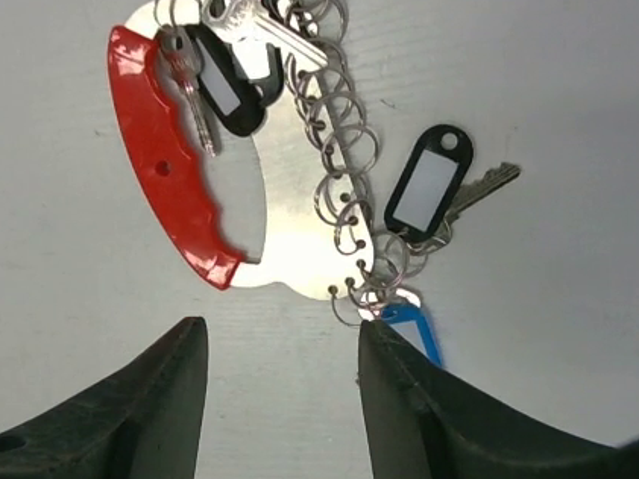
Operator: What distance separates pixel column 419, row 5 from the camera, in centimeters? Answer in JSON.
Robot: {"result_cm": 22.0}
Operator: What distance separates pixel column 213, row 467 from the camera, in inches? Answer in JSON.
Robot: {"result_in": 11.8}
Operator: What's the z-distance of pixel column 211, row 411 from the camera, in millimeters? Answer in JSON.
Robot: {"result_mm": 290}
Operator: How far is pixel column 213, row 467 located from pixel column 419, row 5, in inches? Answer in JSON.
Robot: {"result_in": 9.3}
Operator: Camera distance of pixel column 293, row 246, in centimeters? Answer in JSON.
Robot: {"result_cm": 25.6}
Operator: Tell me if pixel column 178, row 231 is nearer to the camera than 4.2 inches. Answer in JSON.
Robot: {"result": false}
